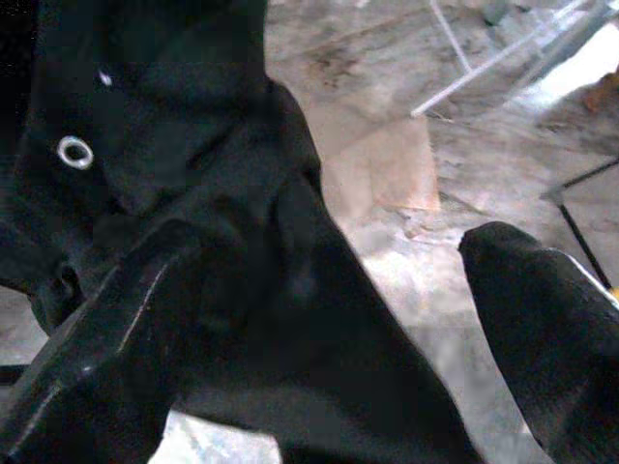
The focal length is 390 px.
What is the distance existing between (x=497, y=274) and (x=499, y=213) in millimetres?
1132

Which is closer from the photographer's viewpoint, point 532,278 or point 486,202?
point 532,278

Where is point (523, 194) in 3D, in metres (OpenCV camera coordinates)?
(0.635, -0.104, 1.153)

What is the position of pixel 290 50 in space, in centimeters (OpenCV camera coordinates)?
(-5.3, -49.2, 106.5)

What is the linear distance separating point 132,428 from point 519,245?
8.2 centimetres

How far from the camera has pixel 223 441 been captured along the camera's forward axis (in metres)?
0.74

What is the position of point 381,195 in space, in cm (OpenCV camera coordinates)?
(18.4, -8.7, 100.4)

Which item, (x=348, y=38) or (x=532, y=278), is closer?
(x=532, y=278)

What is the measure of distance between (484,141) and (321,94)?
20.59 inches

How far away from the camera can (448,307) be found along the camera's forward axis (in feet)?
3.14

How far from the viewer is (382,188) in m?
1.01

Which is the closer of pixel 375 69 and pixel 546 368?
pixel 546 368

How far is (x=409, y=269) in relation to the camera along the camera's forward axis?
3.154ft

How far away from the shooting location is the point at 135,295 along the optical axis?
65 millimetres

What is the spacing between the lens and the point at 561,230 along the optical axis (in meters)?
1.15

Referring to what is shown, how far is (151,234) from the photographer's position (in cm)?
8.5

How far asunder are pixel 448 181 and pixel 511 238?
1062mm

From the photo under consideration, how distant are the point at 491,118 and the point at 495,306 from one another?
131.1cm

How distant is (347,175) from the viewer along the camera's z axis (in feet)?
3.26

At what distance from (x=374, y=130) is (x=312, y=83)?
209 millimetres

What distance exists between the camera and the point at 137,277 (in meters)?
0.07
